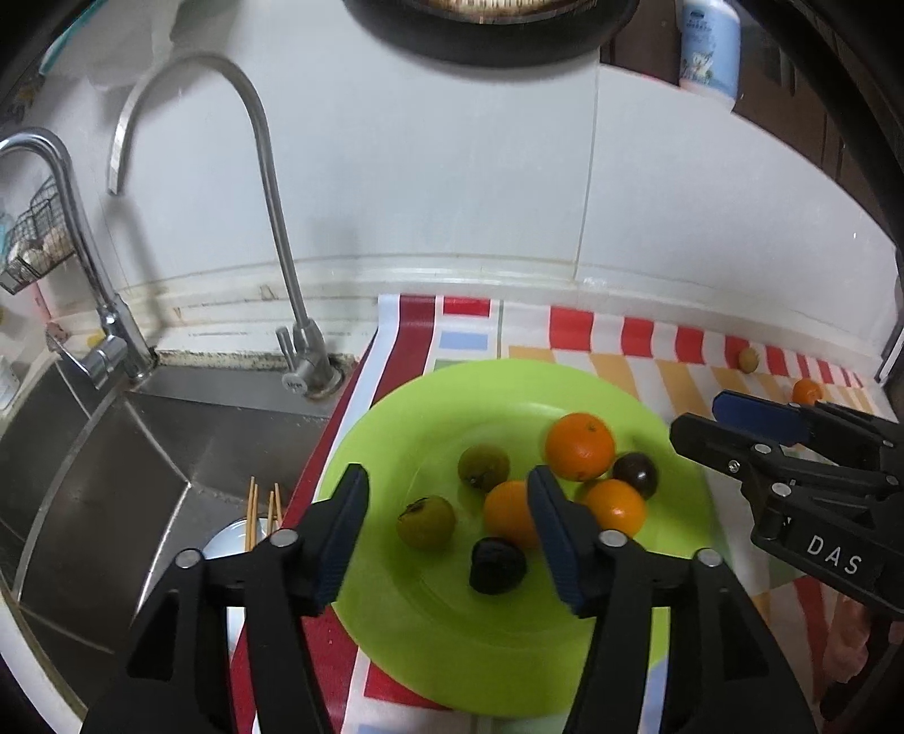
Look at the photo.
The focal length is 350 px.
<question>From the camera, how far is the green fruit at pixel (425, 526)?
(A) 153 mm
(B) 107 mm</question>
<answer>A</answer>
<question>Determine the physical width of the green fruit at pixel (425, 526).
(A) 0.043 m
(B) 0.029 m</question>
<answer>B</answer>
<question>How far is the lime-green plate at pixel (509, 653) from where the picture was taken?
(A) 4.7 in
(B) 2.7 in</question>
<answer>A</answer>
